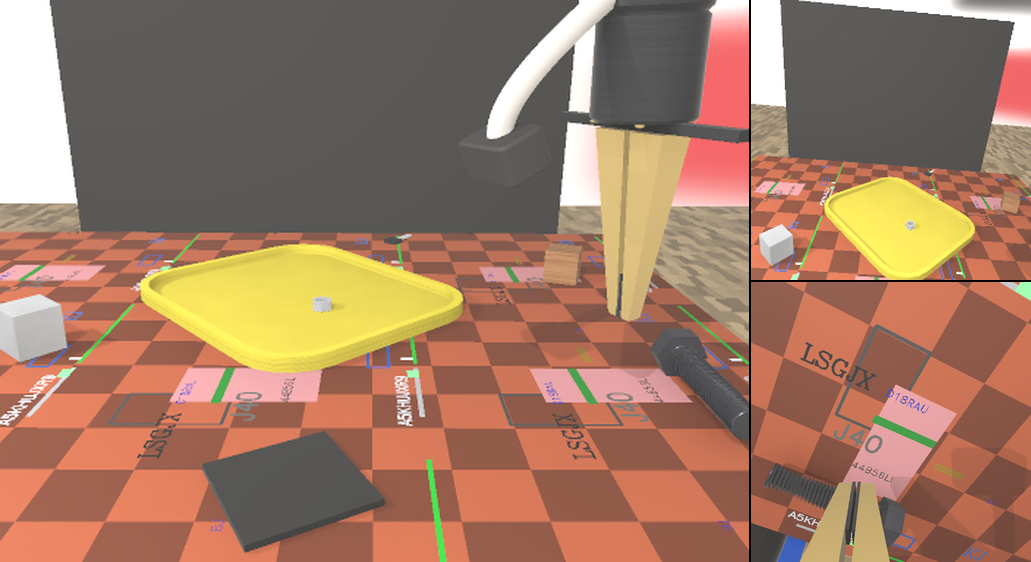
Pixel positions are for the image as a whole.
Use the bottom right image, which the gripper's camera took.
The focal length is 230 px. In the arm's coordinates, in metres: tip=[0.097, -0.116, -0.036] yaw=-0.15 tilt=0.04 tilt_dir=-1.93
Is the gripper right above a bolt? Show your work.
Bolt: pixel (825, 494)
Spot straight below the gripper: (864, 428)
Offset right in the image: about -0.030 m
Offset up in the image: about -0.049 m
Image right, in the arm's axes = (cos(yaw), sin(yaw)) = (cos(-0.15), sin(-0.15)) = (0.989, -0.149)
Image up, in the arm's axes = (-sin(yaw), cos(yaw)) = (0.149, 0.989)
Move = offset right * image right + offset up * image up = -0.030 * (0.989, -0.149) + (-0.049) * (0.149, 0.989) = (-0.037, -0.044) m
Target = tip + move = (0.097, -0.116) + (-0.037, -0.044) = (0.060, -0.160) m
Length of the move = sqrt((-0.037)^2 + (-0.044)^2) = 0.057 m
Lined up (within 0.02 m)? 0.057 >= 0.02, so no
